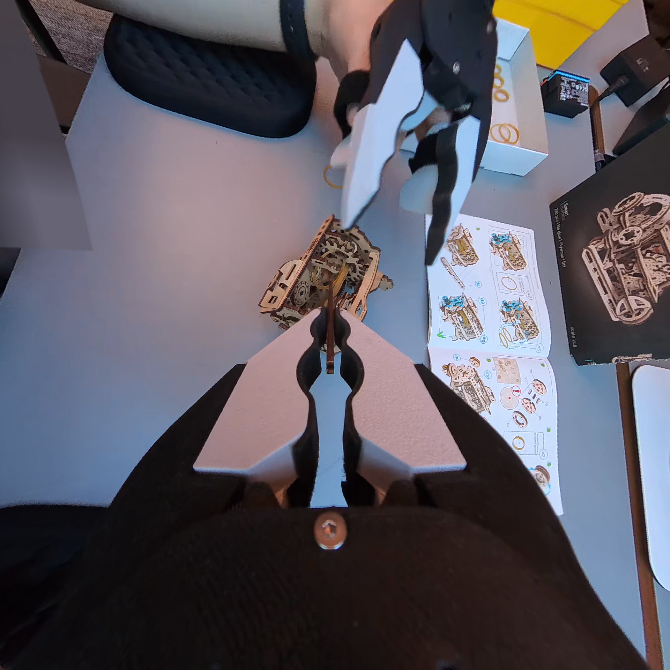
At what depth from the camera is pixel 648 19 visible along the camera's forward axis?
6.484ft

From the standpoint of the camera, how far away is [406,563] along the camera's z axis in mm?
46

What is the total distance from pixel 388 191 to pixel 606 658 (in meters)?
0.326

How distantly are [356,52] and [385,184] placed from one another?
0.120m

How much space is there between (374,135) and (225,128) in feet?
0.632

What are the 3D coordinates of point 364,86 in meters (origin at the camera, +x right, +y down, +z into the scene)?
(0.019, -0.157, 0.178)

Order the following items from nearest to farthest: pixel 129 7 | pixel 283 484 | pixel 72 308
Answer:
pixel 283 484
pixel 72 308
pixel 129 7

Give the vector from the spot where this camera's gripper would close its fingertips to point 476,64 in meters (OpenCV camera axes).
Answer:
(0.091, -0.159, 0.025)

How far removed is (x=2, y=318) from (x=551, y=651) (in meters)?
0.319

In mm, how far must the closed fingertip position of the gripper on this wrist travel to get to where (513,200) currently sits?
319

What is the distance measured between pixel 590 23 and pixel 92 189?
0.587 m

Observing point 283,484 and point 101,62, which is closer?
point 283,484

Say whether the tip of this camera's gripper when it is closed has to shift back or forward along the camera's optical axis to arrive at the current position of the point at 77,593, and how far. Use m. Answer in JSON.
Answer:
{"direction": "back", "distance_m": 0.107}

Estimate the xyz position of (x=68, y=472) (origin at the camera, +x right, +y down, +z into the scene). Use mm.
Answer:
(-183, 95, 194)

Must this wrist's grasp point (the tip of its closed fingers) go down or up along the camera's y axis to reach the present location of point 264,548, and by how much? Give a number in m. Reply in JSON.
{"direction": "down", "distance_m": 0.050}

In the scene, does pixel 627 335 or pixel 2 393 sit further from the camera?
pixel 627 335

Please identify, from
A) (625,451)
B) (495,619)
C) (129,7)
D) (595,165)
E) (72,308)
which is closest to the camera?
(495,619)

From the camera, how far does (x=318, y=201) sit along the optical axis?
10.94 inches

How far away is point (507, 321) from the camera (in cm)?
29.2

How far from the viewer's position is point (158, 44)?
250 millimetres

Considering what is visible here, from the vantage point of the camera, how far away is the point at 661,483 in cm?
29.8

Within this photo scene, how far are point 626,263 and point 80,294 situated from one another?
1.554 feet

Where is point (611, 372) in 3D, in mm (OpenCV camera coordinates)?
(312, 43, 318)

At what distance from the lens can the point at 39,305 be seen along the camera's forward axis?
0.685 ft

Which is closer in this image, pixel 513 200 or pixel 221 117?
pixel 221 117

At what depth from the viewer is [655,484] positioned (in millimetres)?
296

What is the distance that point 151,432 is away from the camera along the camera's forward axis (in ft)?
0.687
